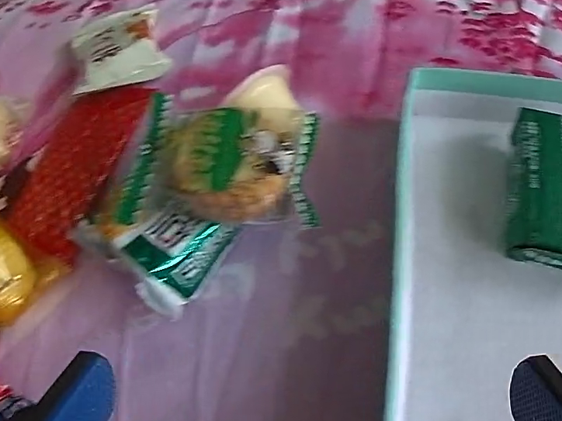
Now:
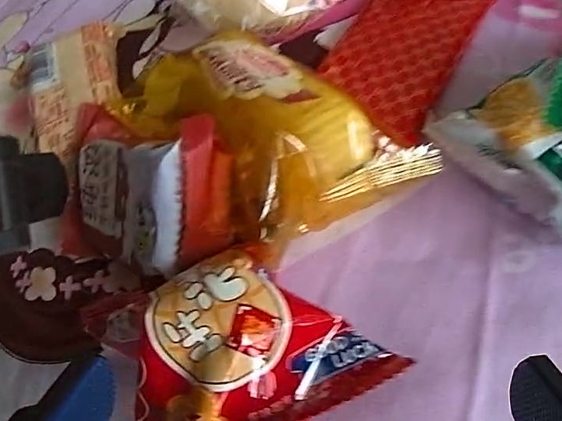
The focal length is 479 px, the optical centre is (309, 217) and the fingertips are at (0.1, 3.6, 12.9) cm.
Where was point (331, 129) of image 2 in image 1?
out of view
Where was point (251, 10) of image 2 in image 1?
out of view
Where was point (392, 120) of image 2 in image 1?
[54, 232]
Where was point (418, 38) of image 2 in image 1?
[82, 154]
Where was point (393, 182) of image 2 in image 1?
[52, 280]
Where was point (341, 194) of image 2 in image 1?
[3, 303]
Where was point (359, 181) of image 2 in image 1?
[15, 290]
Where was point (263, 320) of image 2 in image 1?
out of view
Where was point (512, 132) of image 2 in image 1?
[109, 229]
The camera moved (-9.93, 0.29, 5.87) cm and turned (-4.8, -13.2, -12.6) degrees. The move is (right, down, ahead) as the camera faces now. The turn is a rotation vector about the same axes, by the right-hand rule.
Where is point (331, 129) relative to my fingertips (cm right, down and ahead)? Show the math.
In image 1: out of view, so can't triangulate
Depth ≈ 13.6 cm
Right of the camera = (x − centre x) × depth / focal length = (331 − 309) × 13.6 / 479 = 0.6 cm
Down from the camera = (y − centre y) × depth / focal length = (129 − 217) × 13.6 / 479 = -2.5 cm
Offset = (right, down, depth) − fingertips = (0.6, -2.5, 13.6) − (0.1, 3.6, 12.9) = (0.5, -6.1, 0.7) cm
Between the fingers? no
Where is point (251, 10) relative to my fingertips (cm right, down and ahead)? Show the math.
In image 1: out of view, so can't triangulate
Depth ≈ 16.6 cm
Right of the camera ≈ -2.1 cm
Down from the camera ≈ -7.8 cm
Offset = (right, down, depth) − fingertips = (-2.1, -7.8, 16.6) − (0.1, 3.6, 12.9) = (-2.2, -11.4, 3.7) cm
Between the fingers? no
